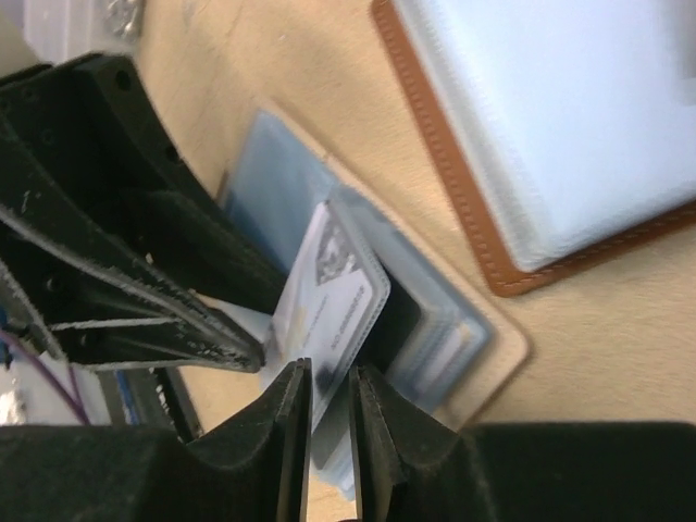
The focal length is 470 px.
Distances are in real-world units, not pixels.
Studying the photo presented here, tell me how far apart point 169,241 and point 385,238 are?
0.103 metres

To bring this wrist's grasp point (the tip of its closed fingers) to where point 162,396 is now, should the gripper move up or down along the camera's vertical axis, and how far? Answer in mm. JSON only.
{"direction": "down", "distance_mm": 59}

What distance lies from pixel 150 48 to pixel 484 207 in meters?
0.274

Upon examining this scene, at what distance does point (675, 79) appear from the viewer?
89mm

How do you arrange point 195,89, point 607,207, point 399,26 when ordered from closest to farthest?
point 607,207
point 399,26
point 195,89

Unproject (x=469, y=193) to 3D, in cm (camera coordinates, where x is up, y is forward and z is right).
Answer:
(1.9, 13.6, 3.4)

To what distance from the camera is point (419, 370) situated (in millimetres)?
155

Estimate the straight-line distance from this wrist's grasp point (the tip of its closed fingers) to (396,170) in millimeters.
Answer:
75

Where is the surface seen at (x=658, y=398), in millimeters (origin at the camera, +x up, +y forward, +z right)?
(-32, 112, 73)

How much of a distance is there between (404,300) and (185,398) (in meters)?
0.216

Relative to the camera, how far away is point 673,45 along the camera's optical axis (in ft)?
0.292

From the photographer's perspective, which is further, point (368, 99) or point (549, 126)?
point (368, 99)

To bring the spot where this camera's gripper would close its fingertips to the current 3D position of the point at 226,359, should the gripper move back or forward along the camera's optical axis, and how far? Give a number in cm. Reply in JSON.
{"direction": "forward", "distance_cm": 3.0}

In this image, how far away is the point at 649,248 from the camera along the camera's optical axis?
0.111m

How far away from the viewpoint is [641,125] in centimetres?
9.3

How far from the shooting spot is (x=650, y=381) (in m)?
0.113

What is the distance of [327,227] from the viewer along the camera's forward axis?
6.60 inches

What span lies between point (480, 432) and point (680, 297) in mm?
97

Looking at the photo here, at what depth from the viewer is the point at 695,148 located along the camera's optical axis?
0.287 feet

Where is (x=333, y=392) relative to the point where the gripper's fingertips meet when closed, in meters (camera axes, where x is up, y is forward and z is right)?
(-0.006, 0.012, 0.001)

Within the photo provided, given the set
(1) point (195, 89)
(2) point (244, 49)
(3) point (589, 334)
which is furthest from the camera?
(1) point (195, 89)

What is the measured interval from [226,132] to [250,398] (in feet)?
0.459

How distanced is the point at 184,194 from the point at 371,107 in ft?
0.271

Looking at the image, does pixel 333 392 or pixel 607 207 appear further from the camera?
pixel 333 392

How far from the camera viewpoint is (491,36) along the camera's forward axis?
113mm

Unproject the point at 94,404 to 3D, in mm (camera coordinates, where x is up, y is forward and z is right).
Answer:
(-137, 442, -244)
